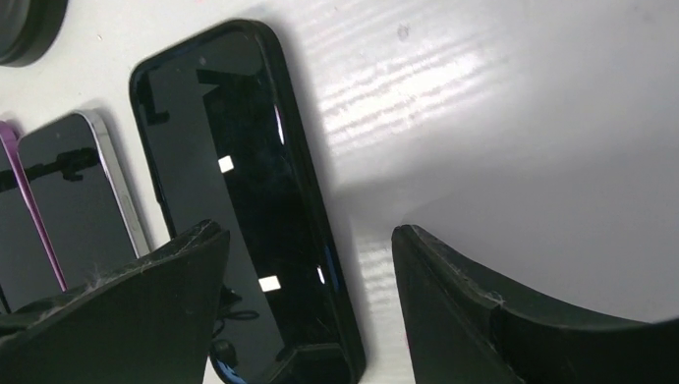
Give the depth of the spot at pixel <32, 194> relative to the camera. A rough figure will do. Roughly 226 mm
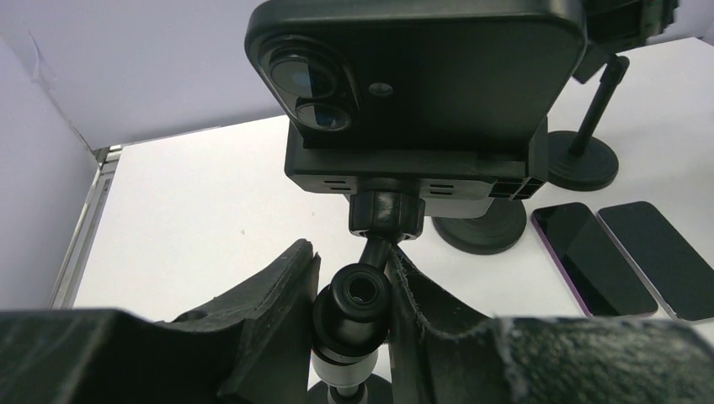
Give the depth of the spot at pixel <692, 232> relative to the camera. A rough figure will do. Roughly 421 mm
